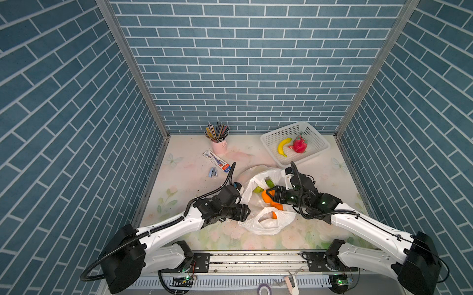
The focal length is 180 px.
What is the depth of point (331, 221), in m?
0.56
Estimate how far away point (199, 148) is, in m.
1.16
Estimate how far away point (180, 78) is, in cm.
96.5
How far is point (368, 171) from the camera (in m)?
0.98
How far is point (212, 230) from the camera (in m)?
0.84
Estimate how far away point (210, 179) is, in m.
1.01
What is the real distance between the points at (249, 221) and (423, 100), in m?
0.82
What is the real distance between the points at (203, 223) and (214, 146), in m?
0.57
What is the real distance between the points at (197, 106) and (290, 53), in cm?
59.4
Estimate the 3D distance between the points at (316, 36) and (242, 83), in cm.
40.3
